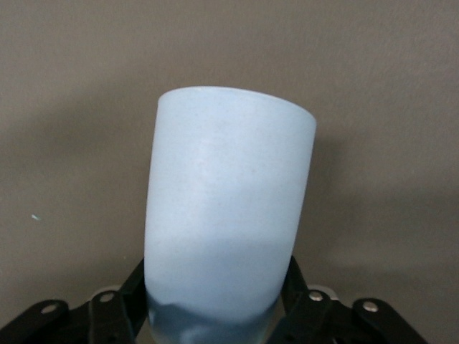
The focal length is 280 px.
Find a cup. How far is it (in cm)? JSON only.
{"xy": [232, 152], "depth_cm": 10.3}
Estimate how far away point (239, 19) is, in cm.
17.1
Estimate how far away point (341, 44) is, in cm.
15.9
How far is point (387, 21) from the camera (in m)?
0.153
